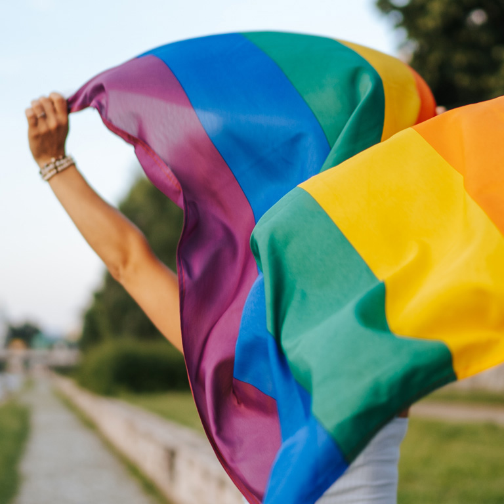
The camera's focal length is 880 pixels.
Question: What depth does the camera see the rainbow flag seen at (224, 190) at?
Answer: The depth is 1.48 m.

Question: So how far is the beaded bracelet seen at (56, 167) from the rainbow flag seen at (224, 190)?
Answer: Best guess: 0.34 m.

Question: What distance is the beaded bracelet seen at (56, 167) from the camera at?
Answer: The beaded bracelet seen at (56, 167) sits about 1.60 m away.

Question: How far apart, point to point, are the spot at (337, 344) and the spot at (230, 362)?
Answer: Close to 0.27 m.

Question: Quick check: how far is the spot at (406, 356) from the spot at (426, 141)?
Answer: 0.34 m

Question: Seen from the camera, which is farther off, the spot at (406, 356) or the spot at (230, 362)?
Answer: My answer is the spot at (230, 362).

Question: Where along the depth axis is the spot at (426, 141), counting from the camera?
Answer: Maybe 1.25 m.

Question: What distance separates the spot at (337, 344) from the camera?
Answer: I'd say 1.12 m.

